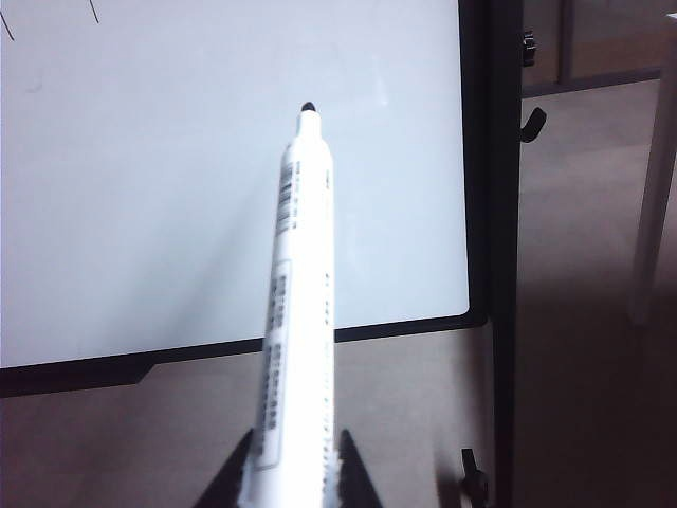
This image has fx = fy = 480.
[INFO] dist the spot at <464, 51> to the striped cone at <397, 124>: Striped cone not visible.
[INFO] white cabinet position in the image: Not in frame.
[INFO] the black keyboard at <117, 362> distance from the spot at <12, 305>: No black keyboard in view.
[INFO] depth diff the spot at <601, 159> - the marker pen at <297, 307>: 2016 millimeters.
[INFO] the spot at <390, 414> depth: 1197 millimeters.
